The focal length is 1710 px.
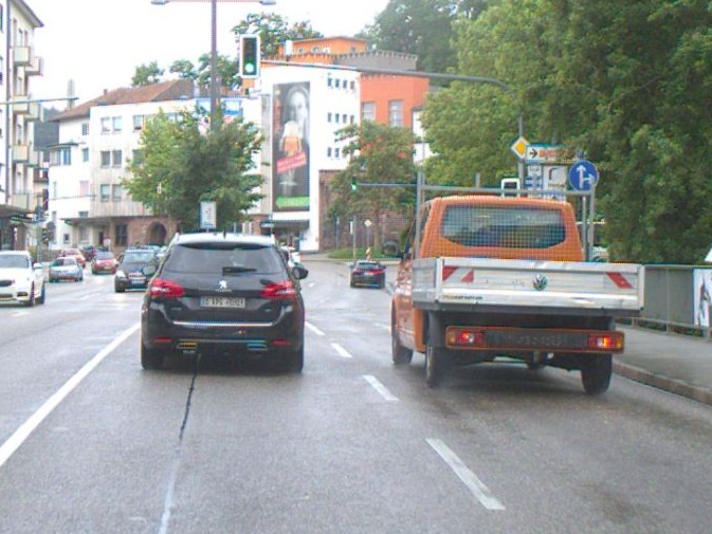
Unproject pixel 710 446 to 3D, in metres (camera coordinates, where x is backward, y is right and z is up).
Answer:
(-12.15, 2.48, -1.20)

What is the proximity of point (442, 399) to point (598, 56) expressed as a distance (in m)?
24.9

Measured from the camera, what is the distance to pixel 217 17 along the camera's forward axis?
63.2m

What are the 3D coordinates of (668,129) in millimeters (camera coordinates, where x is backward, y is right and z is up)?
(-36926, 6662, 2801)

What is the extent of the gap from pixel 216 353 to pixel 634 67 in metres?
20.6

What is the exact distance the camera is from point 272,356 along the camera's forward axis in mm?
19561

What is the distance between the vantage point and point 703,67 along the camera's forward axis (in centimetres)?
3993

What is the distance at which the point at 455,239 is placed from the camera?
18.1 metres

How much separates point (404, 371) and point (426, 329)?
19.2 inches

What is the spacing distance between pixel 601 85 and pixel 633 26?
87.6 inches

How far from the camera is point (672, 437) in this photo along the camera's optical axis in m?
12.6

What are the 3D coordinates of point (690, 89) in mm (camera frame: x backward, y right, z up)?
(-38338, 7413, 3758)

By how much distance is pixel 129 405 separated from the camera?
13.9 meters

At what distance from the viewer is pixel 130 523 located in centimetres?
861

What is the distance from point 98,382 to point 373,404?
2.93 metres

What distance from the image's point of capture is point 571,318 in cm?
1787

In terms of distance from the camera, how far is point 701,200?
38721 mm
